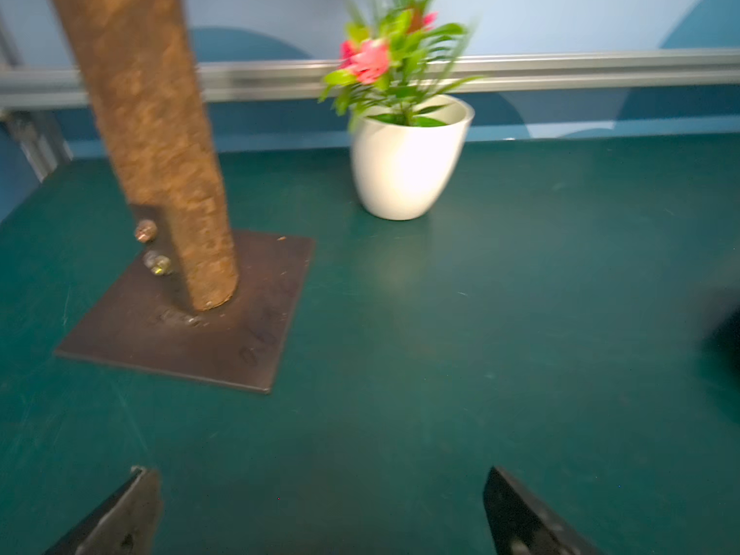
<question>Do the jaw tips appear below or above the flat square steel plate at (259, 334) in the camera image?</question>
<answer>below</answer>
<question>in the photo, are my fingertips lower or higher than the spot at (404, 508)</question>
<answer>higher</answer>
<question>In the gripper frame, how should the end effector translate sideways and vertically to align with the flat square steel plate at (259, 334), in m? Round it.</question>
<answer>0.04 metres to the left and 0.04 metres down</answer>
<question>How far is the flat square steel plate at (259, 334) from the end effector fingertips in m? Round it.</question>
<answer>approximately 0.12 metres</answer>
